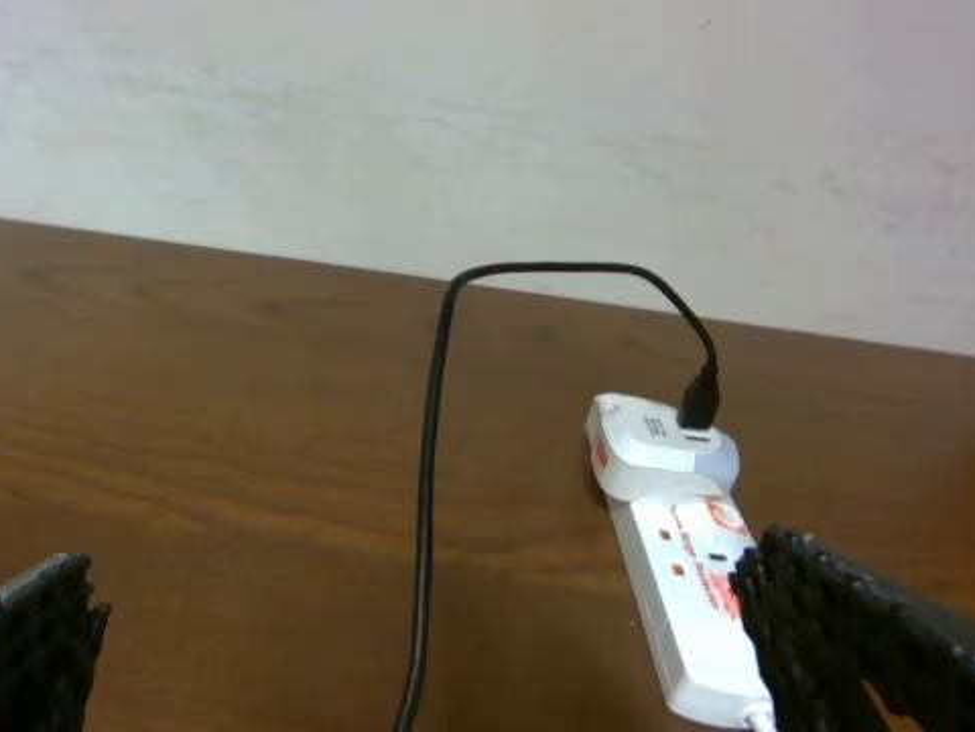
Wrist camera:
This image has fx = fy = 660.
Operator: Which side of the fingers is the white adapter at (x=667, y=468) on, and how far over? Answer in millimetres.
Robot: right by 133
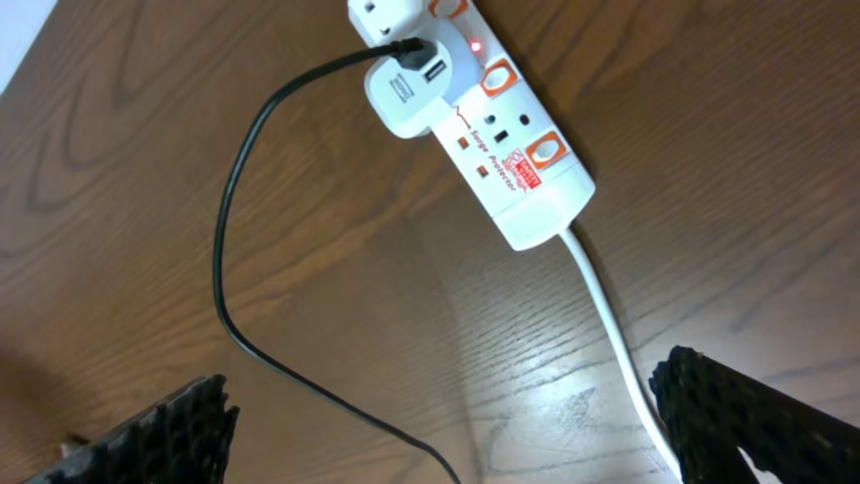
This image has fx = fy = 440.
Operator: Which side of the fingers is the white adapter at (x=464, y=98) on, and how far over? Answer in millimetres.
Robot: right by 23
